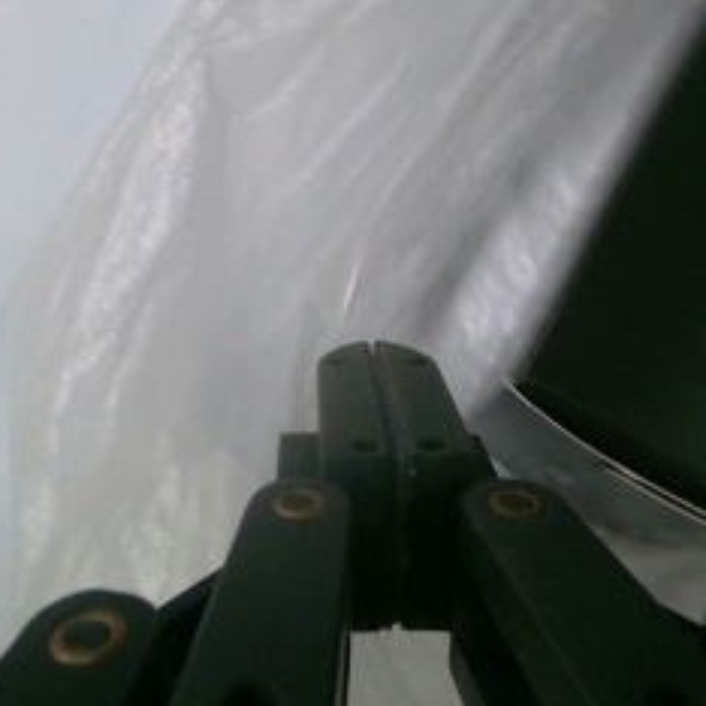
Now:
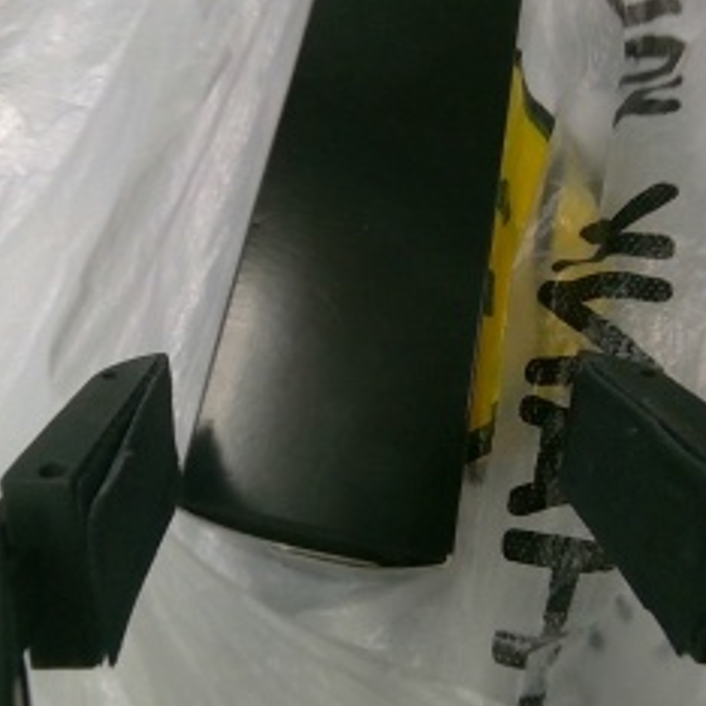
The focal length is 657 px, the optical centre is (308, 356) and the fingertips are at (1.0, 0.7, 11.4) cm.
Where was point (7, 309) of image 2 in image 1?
[329, 96]
